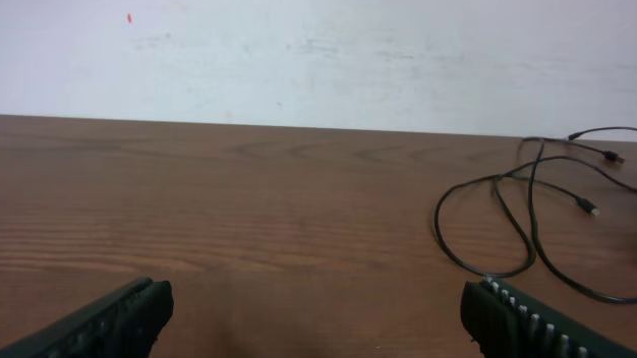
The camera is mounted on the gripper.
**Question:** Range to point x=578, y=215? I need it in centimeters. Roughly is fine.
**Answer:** It's roughly 44 cm from the lens.

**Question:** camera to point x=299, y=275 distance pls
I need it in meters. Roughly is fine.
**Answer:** About 0.32 m.

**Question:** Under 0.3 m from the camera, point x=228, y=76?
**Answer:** No.

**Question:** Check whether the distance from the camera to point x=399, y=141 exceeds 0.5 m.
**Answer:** Yes.

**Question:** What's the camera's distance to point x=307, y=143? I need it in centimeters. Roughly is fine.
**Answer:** 56 cm.

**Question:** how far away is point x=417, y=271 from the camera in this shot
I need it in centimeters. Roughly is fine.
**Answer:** Its depth is about 33 cm.

